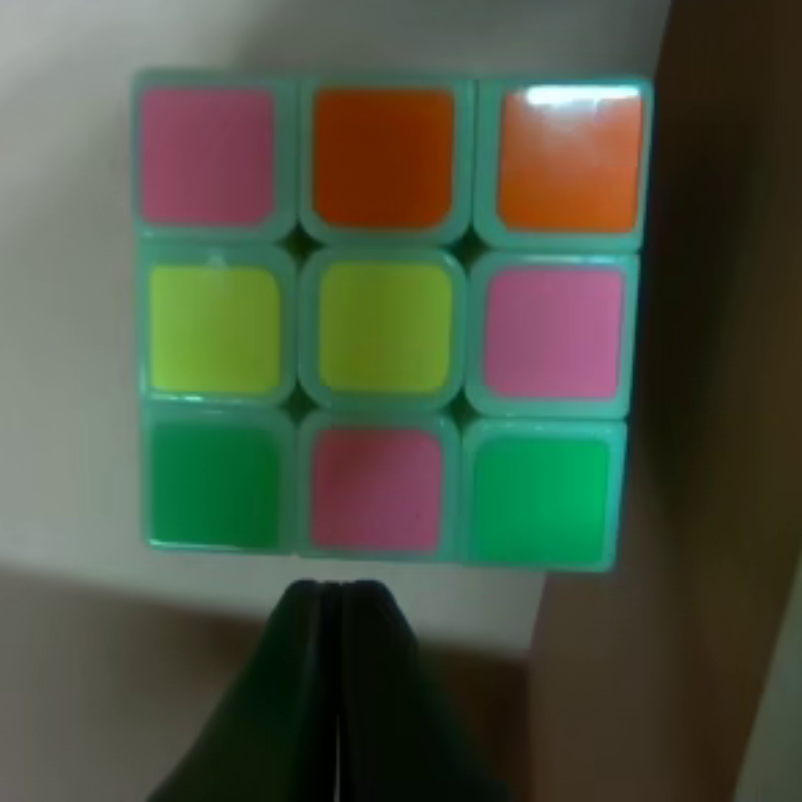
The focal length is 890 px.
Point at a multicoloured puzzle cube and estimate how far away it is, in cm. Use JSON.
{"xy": [390, 217], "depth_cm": 9.4}
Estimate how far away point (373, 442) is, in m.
0.099
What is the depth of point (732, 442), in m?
0.098
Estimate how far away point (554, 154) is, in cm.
9.2
